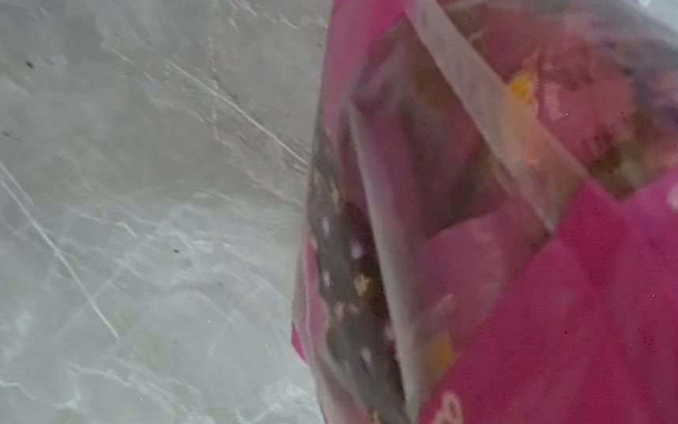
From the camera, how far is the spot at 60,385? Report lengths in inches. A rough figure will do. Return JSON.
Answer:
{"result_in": 10}
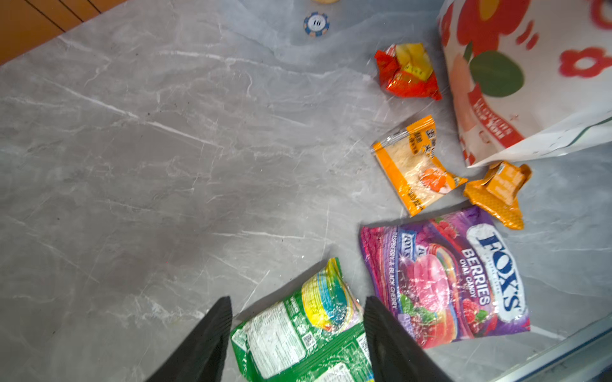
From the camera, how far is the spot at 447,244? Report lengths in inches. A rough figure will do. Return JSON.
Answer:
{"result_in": 9}
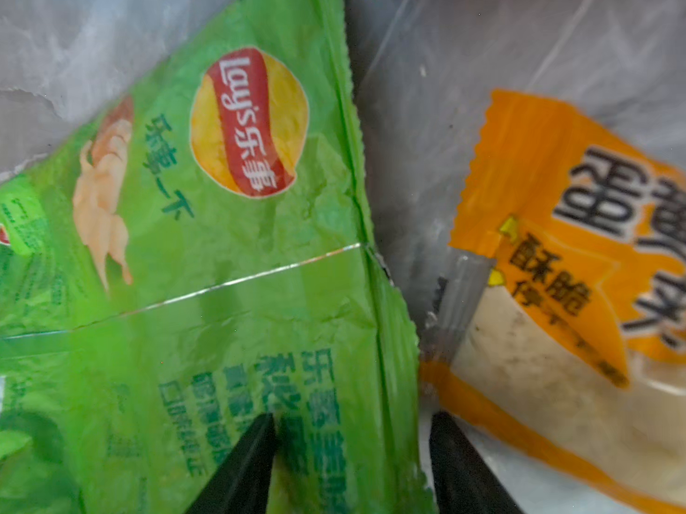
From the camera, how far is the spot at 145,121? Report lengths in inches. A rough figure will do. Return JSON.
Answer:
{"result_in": 4}
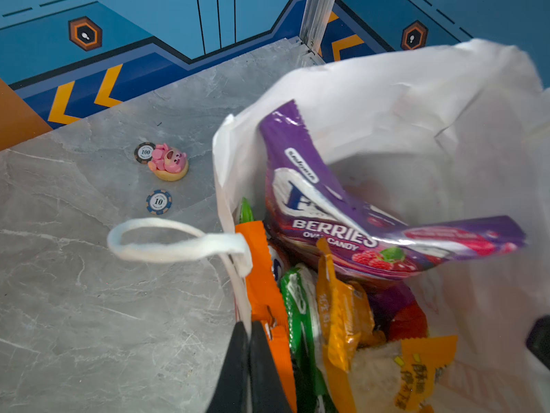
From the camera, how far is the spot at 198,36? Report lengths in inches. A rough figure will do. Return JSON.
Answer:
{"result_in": 17}
